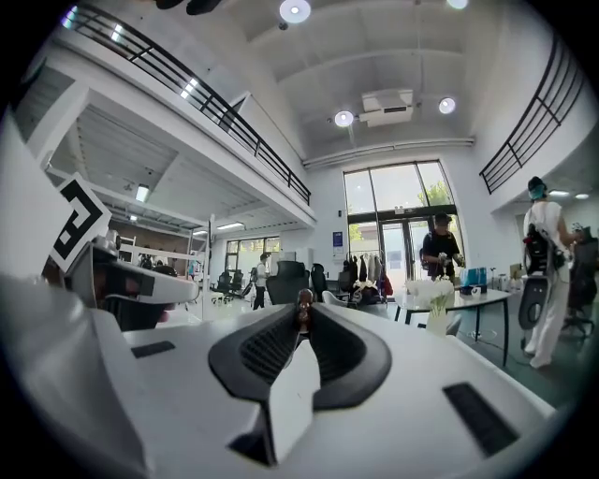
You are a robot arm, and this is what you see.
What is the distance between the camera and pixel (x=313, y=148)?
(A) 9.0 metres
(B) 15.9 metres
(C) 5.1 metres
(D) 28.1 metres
(C)
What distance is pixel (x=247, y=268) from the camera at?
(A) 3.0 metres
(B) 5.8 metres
(B)
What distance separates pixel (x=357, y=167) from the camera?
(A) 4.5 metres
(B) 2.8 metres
(A)
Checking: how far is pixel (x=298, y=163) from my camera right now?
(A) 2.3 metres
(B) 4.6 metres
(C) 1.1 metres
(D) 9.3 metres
(B)
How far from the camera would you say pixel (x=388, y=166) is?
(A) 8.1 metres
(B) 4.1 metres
(B)
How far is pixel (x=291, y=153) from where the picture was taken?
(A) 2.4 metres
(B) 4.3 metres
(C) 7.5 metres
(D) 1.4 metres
(B)
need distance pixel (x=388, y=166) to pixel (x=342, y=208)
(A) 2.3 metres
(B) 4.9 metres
(A)
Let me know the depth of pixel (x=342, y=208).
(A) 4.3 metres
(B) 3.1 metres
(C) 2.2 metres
(A)
